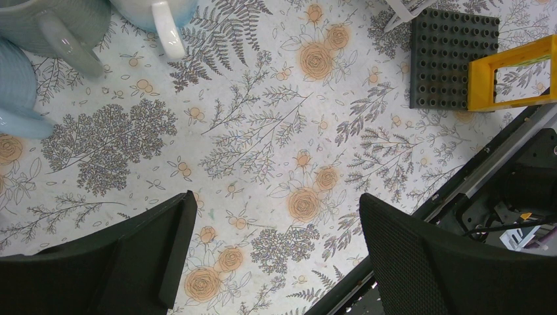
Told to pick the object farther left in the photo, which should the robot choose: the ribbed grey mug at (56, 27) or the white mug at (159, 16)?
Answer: the ribbed grey mug
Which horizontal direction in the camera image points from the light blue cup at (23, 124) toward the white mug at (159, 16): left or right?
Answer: right
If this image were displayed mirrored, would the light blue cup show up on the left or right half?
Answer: right
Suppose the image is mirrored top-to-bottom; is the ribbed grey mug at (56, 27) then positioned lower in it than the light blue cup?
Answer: yes
